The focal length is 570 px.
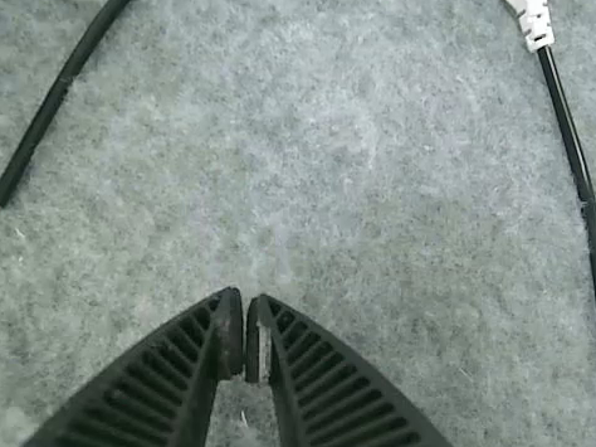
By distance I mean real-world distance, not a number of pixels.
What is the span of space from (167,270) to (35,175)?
42 mm

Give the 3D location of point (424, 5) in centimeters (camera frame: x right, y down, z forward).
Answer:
(4.5, -7.8, 20.4)

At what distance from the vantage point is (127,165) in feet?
0.511

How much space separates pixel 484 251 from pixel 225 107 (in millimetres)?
95

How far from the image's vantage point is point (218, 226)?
0.524 feet

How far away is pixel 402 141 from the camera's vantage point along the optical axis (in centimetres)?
18.6

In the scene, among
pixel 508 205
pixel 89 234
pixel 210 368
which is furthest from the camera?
pixel 508 205

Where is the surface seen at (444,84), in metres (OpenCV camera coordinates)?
(0.051, -0.048, 0.198)

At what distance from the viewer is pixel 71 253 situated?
0.146m

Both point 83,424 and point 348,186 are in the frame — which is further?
point 348,186

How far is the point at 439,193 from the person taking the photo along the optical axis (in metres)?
0.186

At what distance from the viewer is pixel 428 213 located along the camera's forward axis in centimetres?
18.3

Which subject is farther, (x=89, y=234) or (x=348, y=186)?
(x=348, y=186)

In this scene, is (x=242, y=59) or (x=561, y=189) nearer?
(x=242, y=59)

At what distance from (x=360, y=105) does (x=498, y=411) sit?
0.341 feet

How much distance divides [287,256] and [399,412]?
0.077m

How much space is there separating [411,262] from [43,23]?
0.419 ft

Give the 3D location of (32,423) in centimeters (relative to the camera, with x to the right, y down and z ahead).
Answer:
(-6.2, 4.7, 13.4)

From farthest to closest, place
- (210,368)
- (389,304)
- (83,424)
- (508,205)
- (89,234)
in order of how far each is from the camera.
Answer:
(508,205)
(389,304)
(89,234)
(210,368)
(83,424)

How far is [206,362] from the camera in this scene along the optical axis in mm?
110

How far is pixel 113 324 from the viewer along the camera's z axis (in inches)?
5.70

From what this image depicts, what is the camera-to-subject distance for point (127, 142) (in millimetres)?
157
